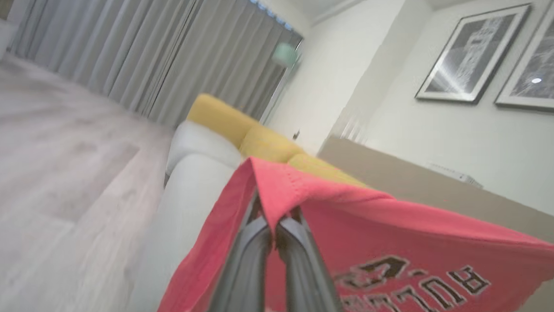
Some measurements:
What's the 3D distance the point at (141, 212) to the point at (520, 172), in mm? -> They're about 1734 mm apart.
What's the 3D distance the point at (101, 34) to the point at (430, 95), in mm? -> They're about 3452 mm apart.
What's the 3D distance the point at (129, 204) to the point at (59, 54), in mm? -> They're about 2728 mm apart.
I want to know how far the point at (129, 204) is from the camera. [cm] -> 117.2 cm.
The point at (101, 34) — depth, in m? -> About 2.772 m from the camera.
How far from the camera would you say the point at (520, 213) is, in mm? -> It's about 740 mm away.
